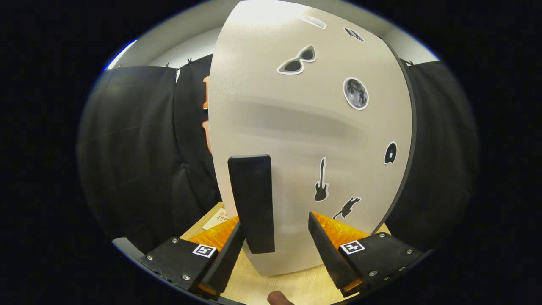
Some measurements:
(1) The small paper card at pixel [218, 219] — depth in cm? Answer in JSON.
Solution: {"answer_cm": 54.6}
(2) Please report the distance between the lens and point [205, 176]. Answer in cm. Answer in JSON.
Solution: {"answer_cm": 80.3}
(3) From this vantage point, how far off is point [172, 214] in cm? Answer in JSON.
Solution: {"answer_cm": 69.6}
